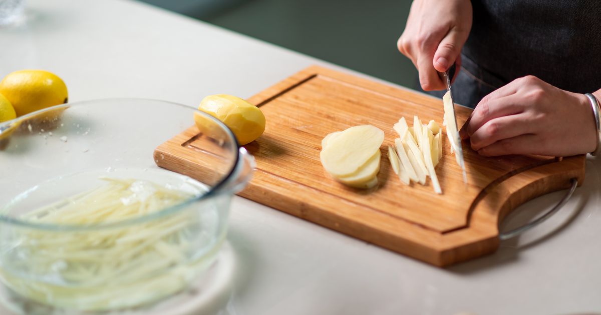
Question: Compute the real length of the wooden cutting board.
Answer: 50.0 cm.

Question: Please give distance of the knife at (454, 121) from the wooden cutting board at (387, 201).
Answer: 13.5 cm.

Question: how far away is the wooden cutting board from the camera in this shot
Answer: 102.2 cm.

